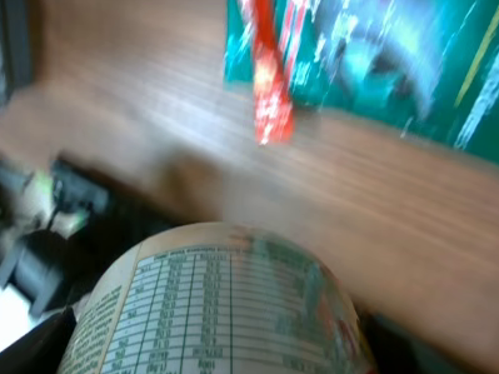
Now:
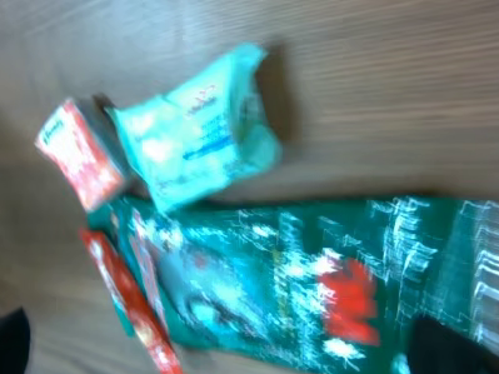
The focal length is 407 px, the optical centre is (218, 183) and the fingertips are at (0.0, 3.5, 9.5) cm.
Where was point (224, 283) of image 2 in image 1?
[412, 18]
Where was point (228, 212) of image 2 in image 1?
out of view
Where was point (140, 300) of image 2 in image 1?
[271, 35]
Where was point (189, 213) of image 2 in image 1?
out of view
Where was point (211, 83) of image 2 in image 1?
out of view
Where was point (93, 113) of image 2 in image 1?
out of view
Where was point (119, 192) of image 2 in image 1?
out of view
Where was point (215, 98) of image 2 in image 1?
out of view
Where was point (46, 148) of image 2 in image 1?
out of view
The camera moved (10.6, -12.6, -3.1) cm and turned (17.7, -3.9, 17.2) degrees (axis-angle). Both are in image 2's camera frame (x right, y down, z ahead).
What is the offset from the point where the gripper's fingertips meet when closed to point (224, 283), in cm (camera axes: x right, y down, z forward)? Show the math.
Match in image 1: (412, 18)
Lens distortion: small
With the camera's turn undone = (412, 18) rotated by (-17.7, 3.9, -17.2) degrees = (391, 98)
Parallax in y = 98 - 283 = -185 px
Pixels from centre = 98 - 183 = -85 px
Depth = (focal length × move down - pixels from centre × move ahead) / parallax = (407 × (-12.6) - (-85) × (-3.1)) / (-185) = (-5128.2 - 263.5) / (-185) = -5391.7 / (-185) = 29.1 cm
Right of the camera = (x - centre x) × depth / focal length = (224 - 218) × 29.1 / 407 = 0.4 cm
Down from the camera = (y - centre y) × depth / focal length = (283 - 183) × 29.1 / 407 = 7.1 cm
Offset = (right, down, depth) - fingertips = (0.4, 7.1, 29.1) - (0.0, 3.5, 9.5) = (0.4, 3.6, 19.6) cm
Between the fingers? no
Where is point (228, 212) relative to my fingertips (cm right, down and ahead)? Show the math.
Match in image 1: out of view, so can't triangulate
Estimated depth ≈ 27.8 cm
Right of the camera = (x - centre x) × depth / focal length = (228 - 218) × 27.8 / 407 = 0.7 cm
Down from the camera = (y - centre y) × depth / focal length = (212 - 183) × 27.8 / 407 = 2.0 cm
Offset = (right, down, depth) - fingertips = (0.7, 2.0, 27.8) - (0.0, 3.5, 9.5) = (0.7, -1.5, 18.3) cm
Between the fingers? no
